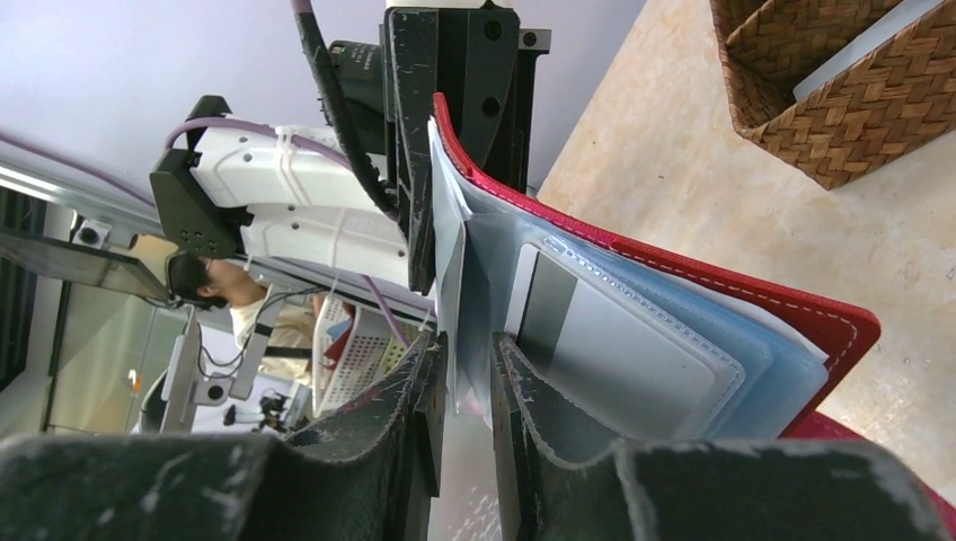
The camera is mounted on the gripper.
Is the brown woven basket at x=881, y=109 closer to the image's left edge than to its right edge?
(A) no
(B) yes
Answer: (A) no
If the camera had to face away from the dark red card holder at x=838, y=326, which way would it rotate, left or right?
(A) right
(B) left
Answer: (B) left
In which direction, right or left, would the dark red card holder at x=838, y=326 travel across the frame if it were taken away from the middle?
(A) left
(B) right
Answer: (B) right
